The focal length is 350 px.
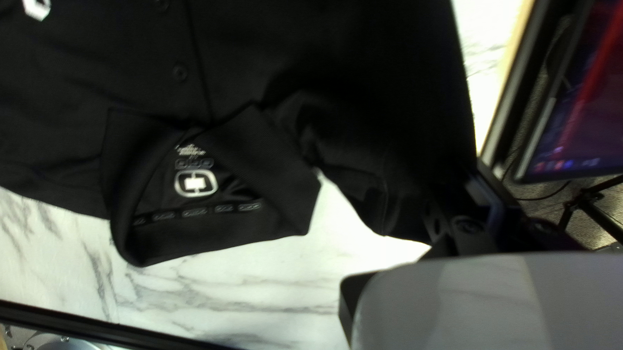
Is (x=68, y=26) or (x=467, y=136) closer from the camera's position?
(x=467, y=136)

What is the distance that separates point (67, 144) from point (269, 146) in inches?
7.05

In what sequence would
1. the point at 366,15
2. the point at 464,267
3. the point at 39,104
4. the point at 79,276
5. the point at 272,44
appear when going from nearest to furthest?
the point at 464,267 → the point at 366,15 → the point at 272,44 → the point at 39,104 → the point at 79,276

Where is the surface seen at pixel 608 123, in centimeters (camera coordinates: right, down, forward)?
(21.9, -4.5, 25.9)

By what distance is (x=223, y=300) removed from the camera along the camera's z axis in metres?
0.368

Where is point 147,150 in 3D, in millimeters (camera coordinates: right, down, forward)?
(-137, -28, 289)

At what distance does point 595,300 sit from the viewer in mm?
67

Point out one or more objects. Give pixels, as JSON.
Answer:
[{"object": "sleeve", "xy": [373, 187]}]

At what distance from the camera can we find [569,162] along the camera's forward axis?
272mm

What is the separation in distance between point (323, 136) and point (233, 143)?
76 mm

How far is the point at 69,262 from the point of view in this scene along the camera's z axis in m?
0.369

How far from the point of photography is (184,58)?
259 millimetres

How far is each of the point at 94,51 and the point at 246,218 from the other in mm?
176

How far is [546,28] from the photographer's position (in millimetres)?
234

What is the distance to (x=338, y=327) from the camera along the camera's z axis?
0.365 m

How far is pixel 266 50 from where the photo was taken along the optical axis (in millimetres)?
248

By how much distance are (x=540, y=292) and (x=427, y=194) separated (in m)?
0.075

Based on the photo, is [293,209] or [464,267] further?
[293,209]
